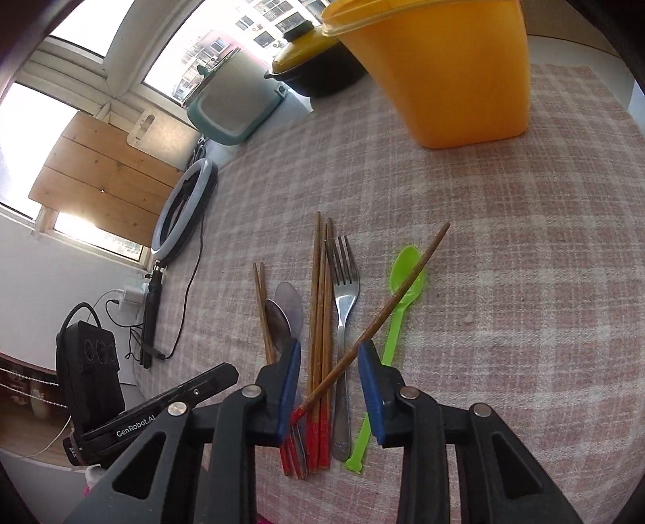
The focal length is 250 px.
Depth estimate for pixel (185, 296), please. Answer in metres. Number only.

0.353

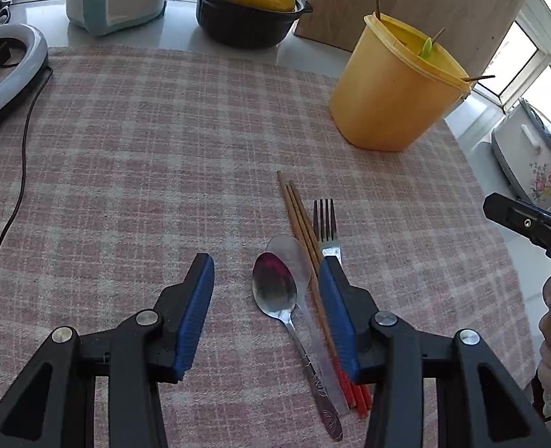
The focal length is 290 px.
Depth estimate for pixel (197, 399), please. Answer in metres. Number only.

0.170

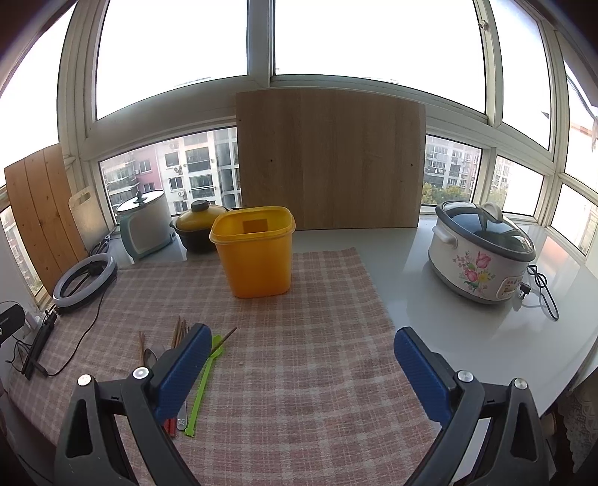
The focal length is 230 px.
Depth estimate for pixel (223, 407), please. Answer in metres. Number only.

0.253

